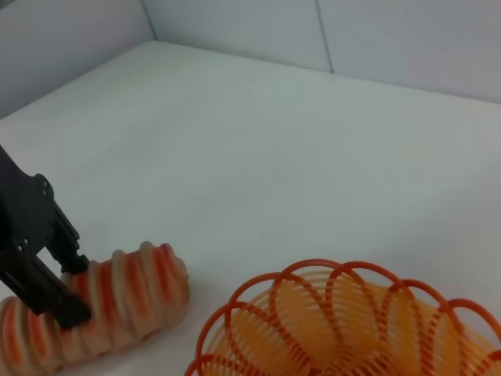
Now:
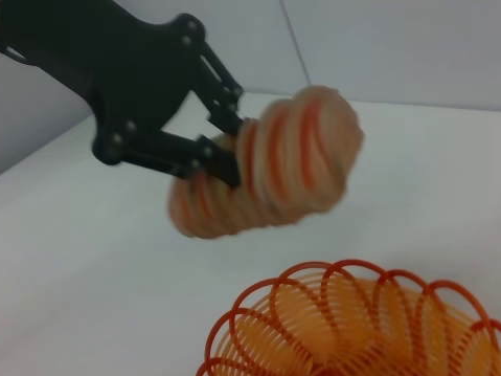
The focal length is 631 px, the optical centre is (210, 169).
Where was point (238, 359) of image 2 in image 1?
[231, 357]
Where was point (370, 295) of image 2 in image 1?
[380, 303]
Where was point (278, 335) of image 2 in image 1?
[276, 334]
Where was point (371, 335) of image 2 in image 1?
[377, 346]
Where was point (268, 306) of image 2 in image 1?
[267, 301]
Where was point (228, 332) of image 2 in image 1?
[223, 327]
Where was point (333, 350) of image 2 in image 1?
[333, 356]
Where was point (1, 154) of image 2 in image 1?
[1, 101]
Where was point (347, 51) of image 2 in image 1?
[376, 31]
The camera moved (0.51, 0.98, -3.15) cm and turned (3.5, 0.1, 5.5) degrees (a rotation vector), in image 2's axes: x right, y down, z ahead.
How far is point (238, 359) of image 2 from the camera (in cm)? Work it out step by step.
Match in image 1: (231, 357)
Lens distortion: small
Corrected for the turn = (231, 357) rotated by (-3.5, -0.1, -5.5) degrees = (250, 397)
Disparity in y = 397 - 359 = 38 px
Pixels from centre = 397 - 169 = 228 px
Depth = (focal length * move down - pixels from centre * move ahead) / disparity = (631 * 0.98 - 228 * (-3.15)) / 38 = (618.38 - (-718.2)) / 38 = 1336.58 / 38 = 35.2 cm
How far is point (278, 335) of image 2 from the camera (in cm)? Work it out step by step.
Match in image 1: (276, 334)
Lens distortion: small
Corrected for the turn = (276, 334) rotated by (-3.5, -0.1, -5.5) degrees = (294, 369)
Disparity in y = 369 - 335 = 34 px
Pixels from centre = 369 - 169 = 200 px
Depth = (focal length * move down - pixels from centre * move ahead) / disparity = (631 * 0.98 - 200 * (-3.15)) / 34 = (618.38 - (-630)) / 34 = 1248.38 / 34 = 36.7 cm
